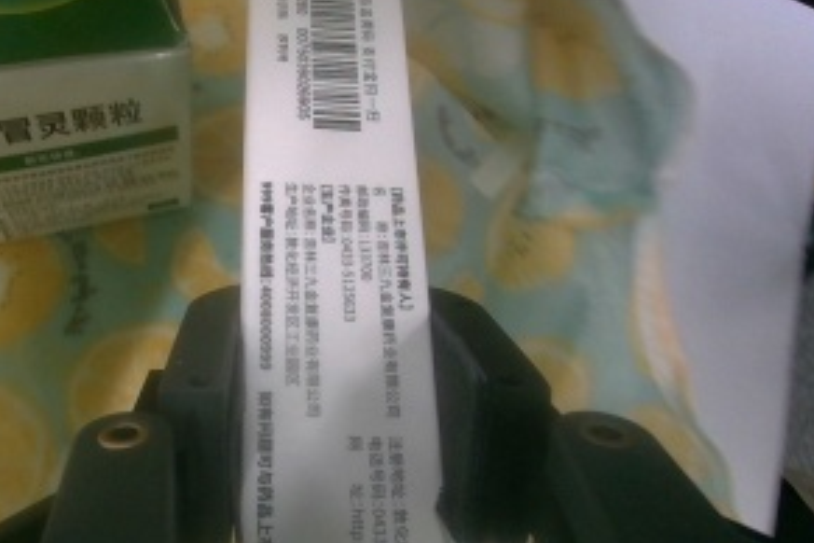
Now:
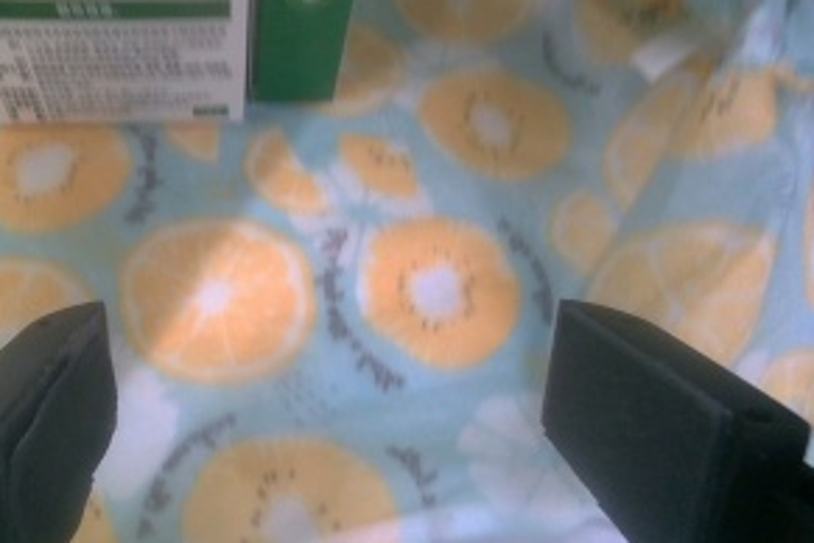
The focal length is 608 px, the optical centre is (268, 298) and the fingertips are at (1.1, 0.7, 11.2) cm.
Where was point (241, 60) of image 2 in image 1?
[188, 164]
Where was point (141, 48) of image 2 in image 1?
[100, 174]
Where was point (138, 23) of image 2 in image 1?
[97, 157]
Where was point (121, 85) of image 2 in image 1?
[83, 202]
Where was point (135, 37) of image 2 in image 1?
[95, 167]
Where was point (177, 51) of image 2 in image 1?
[132, 170]
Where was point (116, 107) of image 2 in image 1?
[78, 218]
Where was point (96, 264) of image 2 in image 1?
[41, 380]
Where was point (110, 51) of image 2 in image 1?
[73, 181]
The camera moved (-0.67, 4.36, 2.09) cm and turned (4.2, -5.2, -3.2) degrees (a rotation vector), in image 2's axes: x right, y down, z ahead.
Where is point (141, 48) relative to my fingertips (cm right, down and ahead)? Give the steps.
Same point in image 1: (100, 174)
Lens distortion: small
Without the rotation = (100, 174) rotated by (-4.2, 5.2, 3.2) degrees = (165, 214)
Shift in y = 214 - 48 = 166 px
Pixels from centre = 214 - 298 = -84 px
Depth = (focal length * move down - pixels from centre * move ahead) / shift = (608 * 4.36 - (-84) * 2.09) / 166 = (2650.88 - (-175.56)) / 166 = 2826.44 / 166 = 17.0 cm
Right of the camera = (x - centre x) * depth / focal length = (141 - 268) * 17.0 / 608 = -3.6 cm
Down from the camera = (y - centre y) * depth / focal length = (48 - 298) * 17.0 / 608 = -7.0 cm
From the fingertips = (right, down, depth) - fingertips = (-3.6, -7.0, 17.0) - (1.1, 0.7, 11.2) = (-4.7, -7.7, 5.8) cm
Would the fingertips close on that exact spot? no
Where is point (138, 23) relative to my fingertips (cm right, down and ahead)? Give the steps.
Same point in image 1: (97, 157)
Lens distortion: small
Without the rotation = (97, 157) rotated by (-4.2, 5.2, 3.2) degrees = (164, 198)
Shift in y = 198 - 23 = 175 px
Pixels from centre = 198 - 298 = -100 px
Depth = (focal length * move down - pixels from centre * move ahead) / shift = (608 * 4.36 - (-100) * 2.09) / 175 = (2650.88 - (-209)) / 175 = 2859.88 / 175 = 16.3 cm
Right of the camera = (x - centre x) * depth / focal length = (138 - 268) * 16.3 / 608 = -3.5 cm
Down from the camera = (y - centre y) * depth / focal length = (23 - 298) * 16.3 / 608 = -7.4 cm
From the fingertips = (right, down, depth) - fingertips = (-3.5, -7.4, 16.3) - (1.1, 0.7, 11.2) = (-4.6, -8.1, 5.1) cm
Would the fingertips close on that exact spot? no
